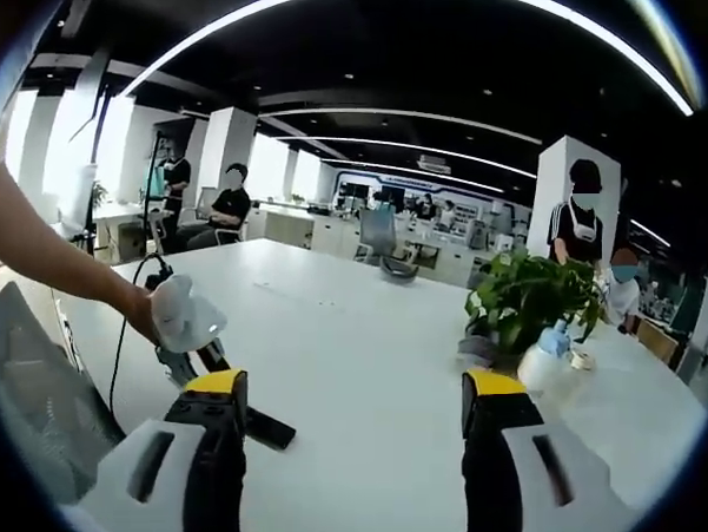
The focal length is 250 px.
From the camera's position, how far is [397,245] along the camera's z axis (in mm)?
2783

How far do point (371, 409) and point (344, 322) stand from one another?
0.308 m

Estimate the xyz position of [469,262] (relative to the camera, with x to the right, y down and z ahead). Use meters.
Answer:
(1.323, -0.037, 2.632)

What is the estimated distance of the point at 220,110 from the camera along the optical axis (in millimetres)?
3764

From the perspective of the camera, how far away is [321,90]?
3403 millimetres

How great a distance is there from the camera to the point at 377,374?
1.514 ft

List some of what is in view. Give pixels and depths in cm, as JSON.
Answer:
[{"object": "plant", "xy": [527, 299], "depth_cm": 43.7}]

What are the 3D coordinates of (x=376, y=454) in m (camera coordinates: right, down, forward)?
(0.031, 0.267, 0.275)

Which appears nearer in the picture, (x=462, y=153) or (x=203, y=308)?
(x=203, y=308)

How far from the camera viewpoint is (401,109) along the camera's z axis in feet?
11.906

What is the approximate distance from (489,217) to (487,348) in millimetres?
5173

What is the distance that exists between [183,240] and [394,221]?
246.2cm

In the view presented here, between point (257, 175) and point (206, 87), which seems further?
point (257, 175)

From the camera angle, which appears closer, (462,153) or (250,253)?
(250,253)

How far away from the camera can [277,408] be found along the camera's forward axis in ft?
1.067

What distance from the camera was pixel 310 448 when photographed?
0.266 meters

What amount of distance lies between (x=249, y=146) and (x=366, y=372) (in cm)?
524.4

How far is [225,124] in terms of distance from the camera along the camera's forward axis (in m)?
3.761
